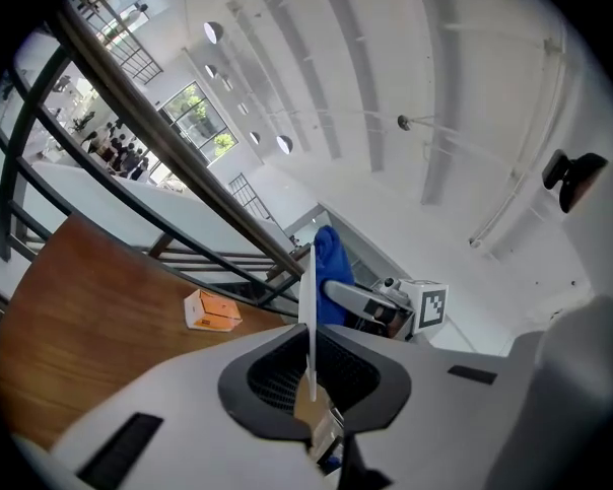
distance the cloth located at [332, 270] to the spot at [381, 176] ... 13.4 ft
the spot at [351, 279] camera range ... 0.7 ft
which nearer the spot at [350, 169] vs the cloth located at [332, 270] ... the cloth located at [332, 270]
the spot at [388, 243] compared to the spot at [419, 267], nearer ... the spot at [419, 267]
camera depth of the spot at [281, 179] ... 17.3 ft
